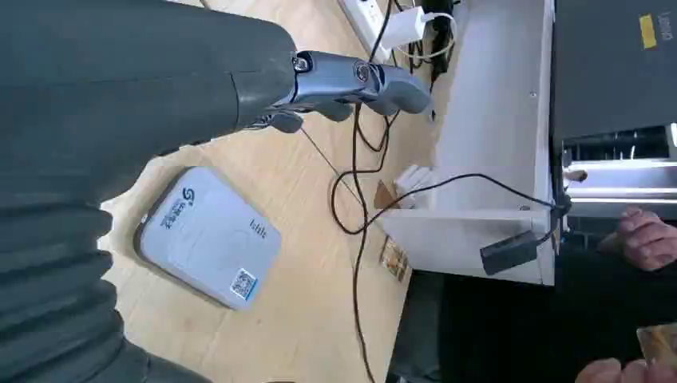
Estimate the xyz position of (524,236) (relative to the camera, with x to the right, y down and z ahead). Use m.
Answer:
(0.264, 0.061, 0.489)

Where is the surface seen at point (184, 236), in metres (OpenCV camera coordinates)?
(-0.139, 0.039, 0.313)

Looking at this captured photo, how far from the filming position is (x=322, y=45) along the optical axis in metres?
0.53

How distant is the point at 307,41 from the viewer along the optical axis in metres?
0.50

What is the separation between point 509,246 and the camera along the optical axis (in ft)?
1.59

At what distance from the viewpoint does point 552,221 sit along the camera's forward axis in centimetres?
51.1

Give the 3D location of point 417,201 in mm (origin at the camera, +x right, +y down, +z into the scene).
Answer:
(153, 15, 669)

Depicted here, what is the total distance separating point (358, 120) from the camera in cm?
58.9

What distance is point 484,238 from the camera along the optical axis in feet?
1.83

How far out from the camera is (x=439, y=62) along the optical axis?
0.99 metres

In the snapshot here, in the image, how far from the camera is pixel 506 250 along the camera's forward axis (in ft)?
1.59

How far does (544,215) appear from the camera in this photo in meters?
0.50
